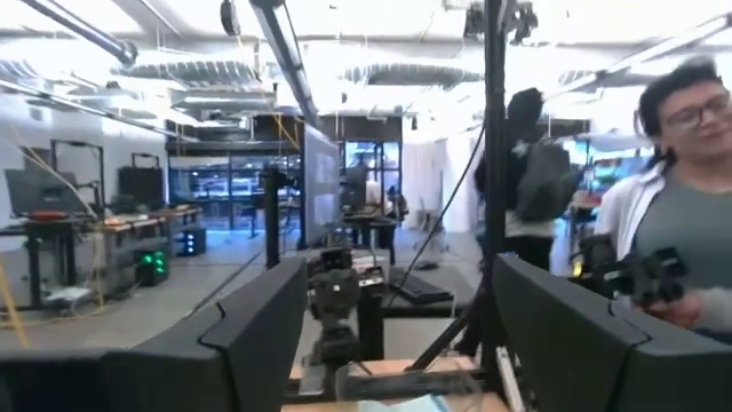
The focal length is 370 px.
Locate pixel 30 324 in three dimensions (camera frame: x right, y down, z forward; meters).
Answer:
(-3.197, 1.087, 3.459)

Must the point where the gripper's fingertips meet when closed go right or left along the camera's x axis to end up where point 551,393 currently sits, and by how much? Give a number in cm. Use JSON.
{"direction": "right", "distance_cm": 3.0}

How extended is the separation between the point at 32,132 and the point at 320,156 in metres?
5.012

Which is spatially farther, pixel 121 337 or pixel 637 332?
pixel 121 337

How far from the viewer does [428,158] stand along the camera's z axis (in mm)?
5511

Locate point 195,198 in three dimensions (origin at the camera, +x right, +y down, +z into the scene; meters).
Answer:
(-2.691, -0.167, 5.702)

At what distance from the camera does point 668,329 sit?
0.063 meters

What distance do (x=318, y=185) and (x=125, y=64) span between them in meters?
3.996

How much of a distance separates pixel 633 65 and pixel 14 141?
7262mm

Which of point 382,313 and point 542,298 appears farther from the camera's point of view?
point 382,313

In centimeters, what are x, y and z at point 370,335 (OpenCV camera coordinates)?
(0.3, 43.5, 127.2)

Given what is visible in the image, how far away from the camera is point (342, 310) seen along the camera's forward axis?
755 mm

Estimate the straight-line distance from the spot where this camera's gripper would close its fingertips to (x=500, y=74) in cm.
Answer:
76.3

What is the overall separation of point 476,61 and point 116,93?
4.694 metres

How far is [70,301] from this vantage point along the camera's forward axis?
3677 millimetres

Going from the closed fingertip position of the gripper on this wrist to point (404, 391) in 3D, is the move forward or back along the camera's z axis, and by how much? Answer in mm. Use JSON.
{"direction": "forward", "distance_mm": 720}

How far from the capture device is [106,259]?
4.110 metres

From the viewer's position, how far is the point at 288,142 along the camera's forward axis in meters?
5.739

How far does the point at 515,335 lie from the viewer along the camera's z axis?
0.094 m

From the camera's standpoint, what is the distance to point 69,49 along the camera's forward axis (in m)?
3.958

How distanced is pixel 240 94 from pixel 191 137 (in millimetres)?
1267

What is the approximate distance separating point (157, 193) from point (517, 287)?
5.904m

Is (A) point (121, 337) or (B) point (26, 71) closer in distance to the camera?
(A) point (121, 337)

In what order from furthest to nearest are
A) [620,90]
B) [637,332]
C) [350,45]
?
[620,90] → [350,45] → [637,332]

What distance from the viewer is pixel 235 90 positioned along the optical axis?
4924 mm

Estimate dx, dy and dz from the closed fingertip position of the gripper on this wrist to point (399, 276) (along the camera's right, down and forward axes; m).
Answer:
(0.111, 0.245, 1.350)

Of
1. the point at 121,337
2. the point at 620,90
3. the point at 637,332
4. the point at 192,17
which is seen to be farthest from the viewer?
the point at 620,90
